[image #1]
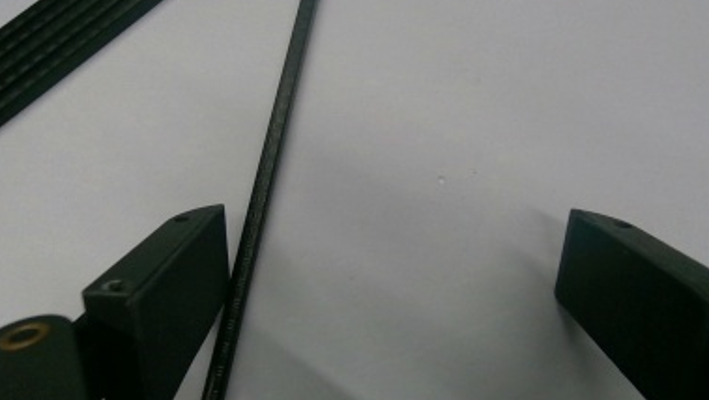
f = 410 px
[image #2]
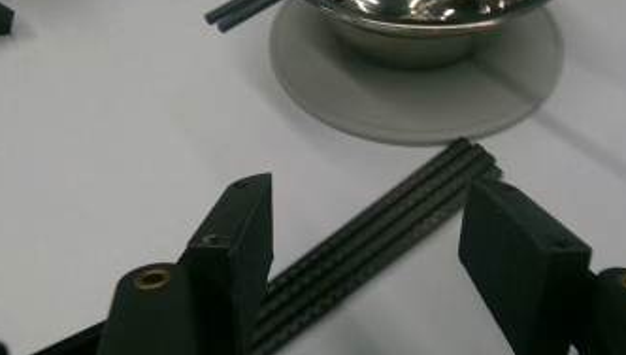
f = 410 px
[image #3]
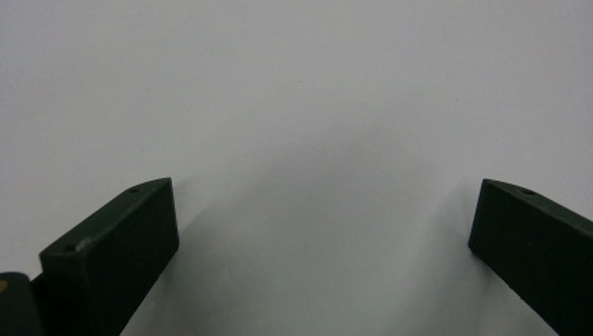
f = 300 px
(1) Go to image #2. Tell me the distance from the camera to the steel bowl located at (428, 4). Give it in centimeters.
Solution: About 22.7 centimetres from the camera.
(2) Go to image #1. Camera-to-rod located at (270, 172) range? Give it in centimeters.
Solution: Looks like 11.4 centimetres.
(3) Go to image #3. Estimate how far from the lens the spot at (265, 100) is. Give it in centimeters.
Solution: Maybe 12.4 centimetres.
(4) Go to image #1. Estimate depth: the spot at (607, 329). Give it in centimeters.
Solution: The camera is 7.6 centimetres from the spot at (607, 329).
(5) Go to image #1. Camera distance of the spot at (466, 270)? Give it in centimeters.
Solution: About 10.5 centimetres.
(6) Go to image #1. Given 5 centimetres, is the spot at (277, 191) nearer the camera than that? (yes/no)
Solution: No.
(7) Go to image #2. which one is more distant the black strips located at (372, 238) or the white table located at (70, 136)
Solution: The white table is the farther one.
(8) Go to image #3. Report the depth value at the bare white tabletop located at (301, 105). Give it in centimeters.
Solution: I'd say 12.3 centimetres.
